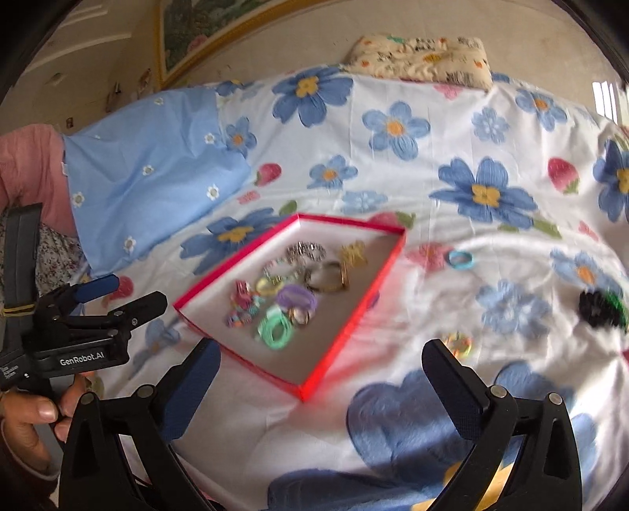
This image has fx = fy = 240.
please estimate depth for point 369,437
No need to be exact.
~13 cm
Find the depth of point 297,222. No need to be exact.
~46 cm
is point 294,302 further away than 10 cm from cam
yes
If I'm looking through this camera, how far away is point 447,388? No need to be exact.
~8 cm
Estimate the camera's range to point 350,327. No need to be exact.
~23 cm
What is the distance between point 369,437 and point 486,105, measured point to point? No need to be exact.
~75 cm
